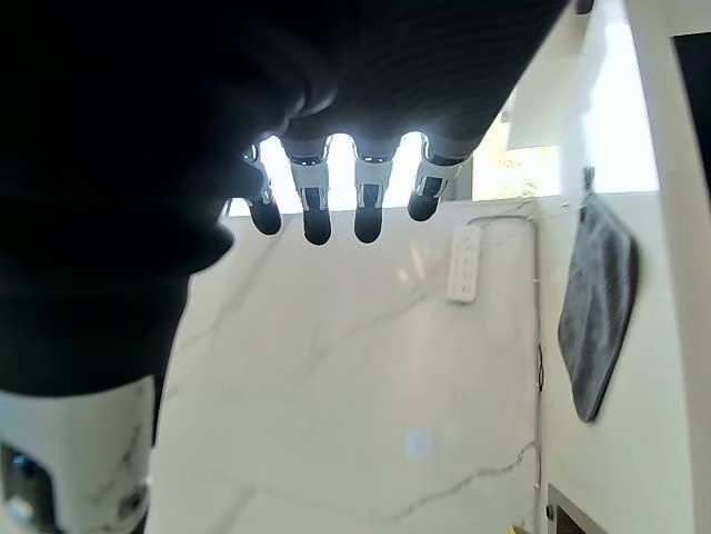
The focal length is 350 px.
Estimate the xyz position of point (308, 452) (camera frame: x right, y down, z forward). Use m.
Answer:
(-0.079, 0.410, 0.868)

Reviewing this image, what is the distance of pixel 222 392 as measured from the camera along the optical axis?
38.84 inches

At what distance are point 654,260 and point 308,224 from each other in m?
0.362

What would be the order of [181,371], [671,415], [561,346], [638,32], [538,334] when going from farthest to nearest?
[181,371], [538,334], [561,346], [638,32], [671,415]

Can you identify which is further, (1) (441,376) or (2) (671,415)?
(1) (441,376)

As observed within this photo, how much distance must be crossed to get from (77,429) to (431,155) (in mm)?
121

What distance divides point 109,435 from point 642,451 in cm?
44.9

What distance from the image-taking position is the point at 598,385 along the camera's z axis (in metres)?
0.438

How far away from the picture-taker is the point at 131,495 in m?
0.068

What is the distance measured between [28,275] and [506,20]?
0.286 ft

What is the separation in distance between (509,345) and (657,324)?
515 millimetres

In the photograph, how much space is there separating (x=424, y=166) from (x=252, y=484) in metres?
0.954

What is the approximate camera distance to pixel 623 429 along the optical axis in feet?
1.248

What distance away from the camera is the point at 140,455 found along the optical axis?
68mm

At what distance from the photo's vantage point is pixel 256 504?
0.865m

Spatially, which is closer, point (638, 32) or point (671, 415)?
point (671, 415)

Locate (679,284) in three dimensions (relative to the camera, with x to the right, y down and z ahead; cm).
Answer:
(29.3, -0.3, 30.1)

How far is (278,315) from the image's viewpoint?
101.3 centimetres

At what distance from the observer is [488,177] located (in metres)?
0.968

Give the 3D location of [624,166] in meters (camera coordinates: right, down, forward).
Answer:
(0.340, -0.144, 0.416)

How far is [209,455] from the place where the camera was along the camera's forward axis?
0.938 meters

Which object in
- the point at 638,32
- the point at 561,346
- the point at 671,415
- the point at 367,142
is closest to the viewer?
the point at 367,142
